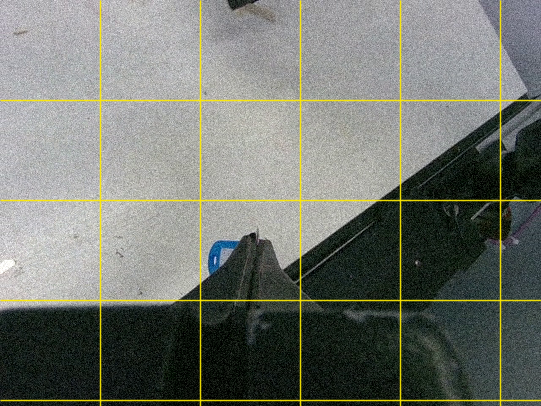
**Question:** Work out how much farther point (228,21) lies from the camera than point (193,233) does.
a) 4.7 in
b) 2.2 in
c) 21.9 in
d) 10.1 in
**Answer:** b

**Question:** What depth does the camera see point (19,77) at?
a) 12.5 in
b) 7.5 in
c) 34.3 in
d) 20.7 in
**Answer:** a

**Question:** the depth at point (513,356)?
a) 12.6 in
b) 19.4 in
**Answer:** b

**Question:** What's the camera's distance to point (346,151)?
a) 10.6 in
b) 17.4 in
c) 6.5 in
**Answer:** b

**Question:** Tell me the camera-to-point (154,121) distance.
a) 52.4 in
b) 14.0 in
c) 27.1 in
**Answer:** b

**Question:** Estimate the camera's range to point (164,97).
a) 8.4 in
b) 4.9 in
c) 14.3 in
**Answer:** c

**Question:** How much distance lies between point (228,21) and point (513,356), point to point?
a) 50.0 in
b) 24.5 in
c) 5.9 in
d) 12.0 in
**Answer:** b

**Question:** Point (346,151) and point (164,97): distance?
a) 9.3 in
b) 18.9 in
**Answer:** a

